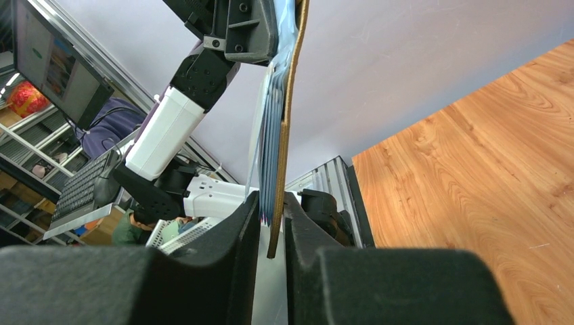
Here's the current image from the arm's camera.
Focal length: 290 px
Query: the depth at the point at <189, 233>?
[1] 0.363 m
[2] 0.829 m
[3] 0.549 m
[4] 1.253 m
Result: [2]
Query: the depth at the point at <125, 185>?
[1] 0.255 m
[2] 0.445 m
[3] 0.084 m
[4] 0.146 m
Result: [2]
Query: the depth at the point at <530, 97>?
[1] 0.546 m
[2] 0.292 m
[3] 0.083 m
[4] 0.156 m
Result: [1]
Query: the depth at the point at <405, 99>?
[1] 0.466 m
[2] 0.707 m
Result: [2]
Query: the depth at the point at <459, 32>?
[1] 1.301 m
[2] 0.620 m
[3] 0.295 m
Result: [2]
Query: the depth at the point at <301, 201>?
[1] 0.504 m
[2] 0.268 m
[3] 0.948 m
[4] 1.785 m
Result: [1]
